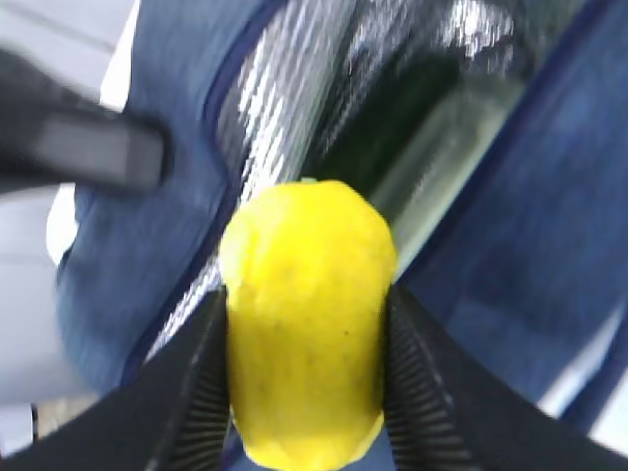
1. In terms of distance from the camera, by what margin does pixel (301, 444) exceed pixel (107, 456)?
45 mm
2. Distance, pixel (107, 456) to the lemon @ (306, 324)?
50 mm
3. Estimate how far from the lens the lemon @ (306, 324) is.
105 mm
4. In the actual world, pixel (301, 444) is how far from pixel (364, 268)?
38 mm
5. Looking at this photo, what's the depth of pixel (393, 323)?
104 mm
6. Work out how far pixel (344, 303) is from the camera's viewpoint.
107 mm
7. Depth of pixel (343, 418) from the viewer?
108 mm
